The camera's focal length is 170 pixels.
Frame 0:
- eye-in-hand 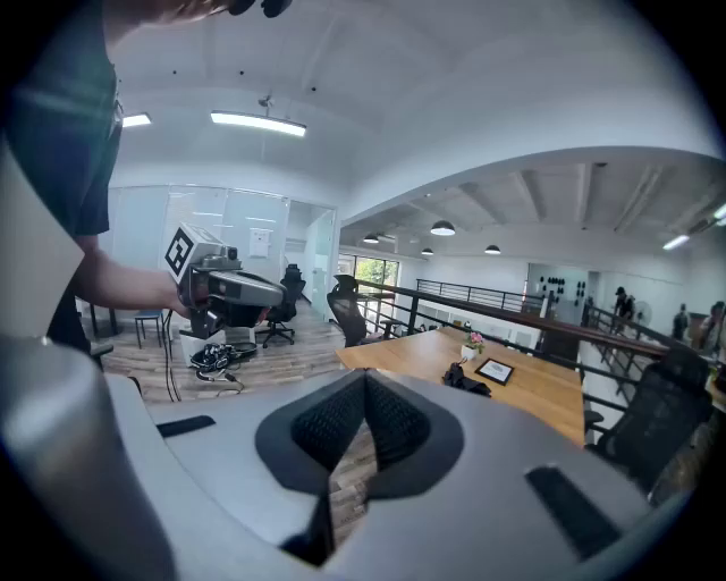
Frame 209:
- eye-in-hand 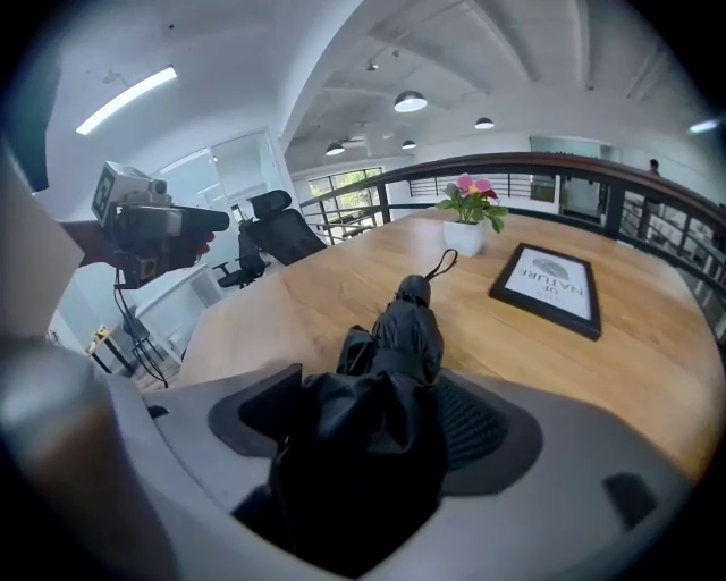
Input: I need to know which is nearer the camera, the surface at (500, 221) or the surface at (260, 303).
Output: the surface at (500, 221)
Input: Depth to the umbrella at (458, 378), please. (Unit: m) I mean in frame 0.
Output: I'd say 0.54 meters.
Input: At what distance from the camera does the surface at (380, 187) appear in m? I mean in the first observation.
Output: Close to 2.32 meters.
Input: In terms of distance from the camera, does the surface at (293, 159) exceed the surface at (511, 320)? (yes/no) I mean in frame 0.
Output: yes
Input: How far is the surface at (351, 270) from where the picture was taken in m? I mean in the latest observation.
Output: Maybe 0.36 meters.
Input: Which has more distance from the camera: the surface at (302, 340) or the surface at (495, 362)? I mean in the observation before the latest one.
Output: The surface at (302, 340) is more distant.
